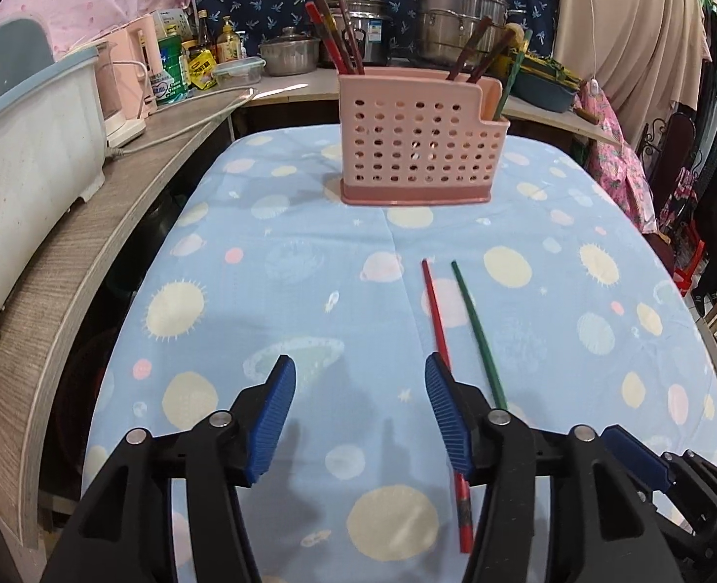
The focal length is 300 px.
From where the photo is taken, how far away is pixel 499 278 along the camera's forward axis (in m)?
0.26

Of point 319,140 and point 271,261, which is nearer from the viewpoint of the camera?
point 271,261

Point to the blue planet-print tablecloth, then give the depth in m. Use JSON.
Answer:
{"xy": [308, 266], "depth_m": 0.271}

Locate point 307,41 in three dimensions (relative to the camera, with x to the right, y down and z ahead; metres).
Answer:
(-0.146, -0.708, 0.636)

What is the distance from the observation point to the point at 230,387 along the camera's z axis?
198mm

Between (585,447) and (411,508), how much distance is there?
132mm

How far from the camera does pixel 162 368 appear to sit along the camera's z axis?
202 millimetres

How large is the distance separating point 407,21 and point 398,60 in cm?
19.3

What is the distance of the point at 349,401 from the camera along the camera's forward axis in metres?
0.20

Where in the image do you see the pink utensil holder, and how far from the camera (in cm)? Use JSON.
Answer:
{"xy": [412, 152], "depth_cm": 28.3}

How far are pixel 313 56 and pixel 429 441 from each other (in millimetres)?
963

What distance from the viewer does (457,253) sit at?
0.922ft

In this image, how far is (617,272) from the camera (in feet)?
0.87

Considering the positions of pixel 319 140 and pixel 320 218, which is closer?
pixel 320 218

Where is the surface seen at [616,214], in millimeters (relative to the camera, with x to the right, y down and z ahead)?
(418, -119, 347)

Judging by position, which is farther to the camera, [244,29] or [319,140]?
[244,29]

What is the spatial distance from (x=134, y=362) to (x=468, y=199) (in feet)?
1.28

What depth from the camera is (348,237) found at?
0.29 m

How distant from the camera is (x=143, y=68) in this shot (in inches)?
14.98
